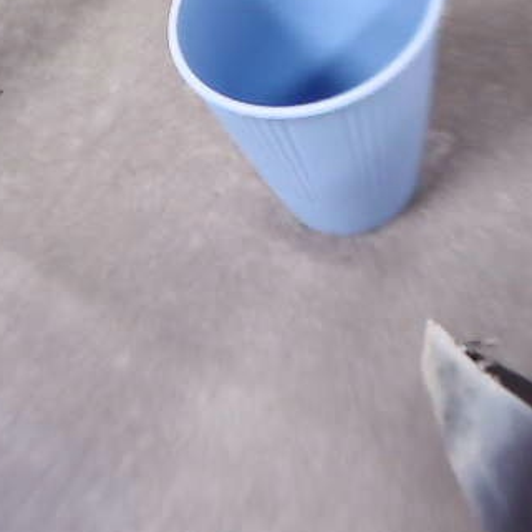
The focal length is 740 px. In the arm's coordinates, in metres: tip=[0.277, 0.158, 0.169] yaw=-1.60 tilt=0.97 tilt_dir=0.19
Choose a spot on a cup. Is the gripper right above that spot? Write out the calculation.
Cup: pixel (304, 17)
Going straight down, the gripper lands at: (303, 514)
Offset right in the picture ≈ 0.024 m
Offset up in the picture ≈ 0.160 m
Picture right, in the arm's axes = (cos(yaw), sin(yaw)) = (cos(-1.60), sin(-1.60)) = (-0.029, -1.000)
Picture up, in the arm's axes = (-sin(yaw), cos(yaw)) = (1.000, -0.029)
Move = offset right · picture right + offset up · picture up = 0.024 · (-0.029, -1.000) + 0.160 · (1.000, -0.029) = (0.159, -0.029) m
New position = tip + move = (0.277, 0.158) + (0.159, -0.029) = (0.436, 0.129) m
Length of the move = √(0.159² + (-0.029)²) = 0.162 m
Lined up (within 0.02 m)? 0.162 ≥ 0.02, so no
